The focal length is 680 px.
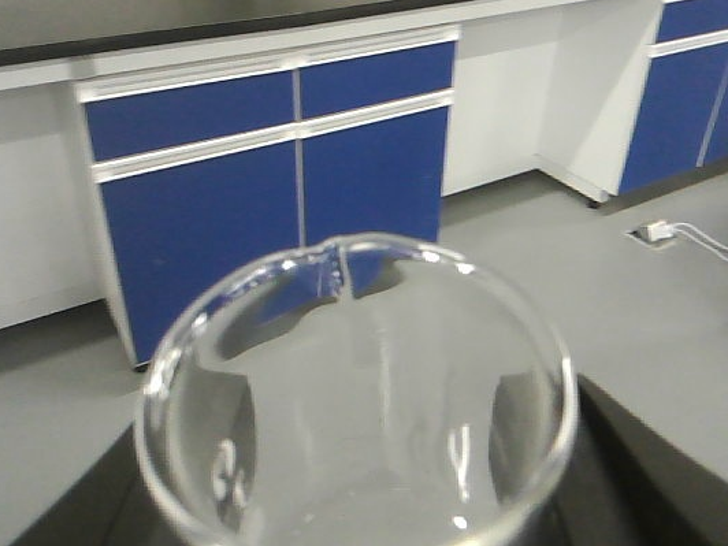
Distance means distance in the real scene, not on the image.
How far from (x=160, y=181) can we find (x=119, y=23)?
277mm

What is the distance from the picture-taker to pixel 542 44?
83.06 inches

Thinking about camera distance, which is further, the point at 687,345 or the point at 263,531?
the point at 687,345

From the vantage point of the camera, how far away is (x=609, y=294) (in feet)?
5.93

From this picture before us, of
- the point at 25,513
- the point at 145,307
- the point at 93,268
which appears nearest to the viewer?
the point at 25,513

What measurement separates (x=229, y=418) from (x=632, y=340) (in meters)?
1.68

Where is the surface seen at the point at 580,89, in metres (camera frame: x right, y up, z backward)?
(0.682, 0.579, -2.110)

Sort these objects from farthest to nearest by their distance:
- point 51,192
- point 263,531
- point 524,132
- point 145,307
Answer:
point 524,132
point 51,192
point 145,307
point 263,531

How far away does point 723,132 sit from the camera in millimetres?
2252

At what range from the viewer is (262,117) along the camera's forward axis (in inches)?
51.30

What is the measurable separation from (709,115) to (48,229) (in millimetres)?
1970

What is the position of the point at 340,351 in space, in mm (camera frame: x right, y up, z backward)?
(-4, -14, -125)

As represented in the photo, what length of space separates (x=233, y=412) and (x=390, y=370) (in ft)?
0.10

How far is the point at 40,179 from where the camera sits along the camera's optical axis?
149.1 cm

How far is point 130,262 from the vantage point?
1.30 m

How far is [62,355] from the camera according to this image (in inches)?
61.14

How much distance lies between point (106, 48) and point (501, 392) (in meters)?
1.14

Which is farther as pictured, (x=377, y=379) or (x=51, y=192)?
(x=51, y=192)

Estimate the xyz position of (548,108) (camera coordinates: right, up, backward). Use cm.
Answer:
(61.8, 55.3, -225.3)

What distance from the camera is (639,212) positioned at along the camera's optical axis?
219.0 cm

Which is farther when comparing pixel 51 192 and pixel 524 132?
pixel 524 132

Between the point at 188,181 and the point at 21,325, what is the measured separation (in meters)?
0.67

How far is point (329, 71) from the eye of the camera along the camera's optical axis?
135.0 centimetres
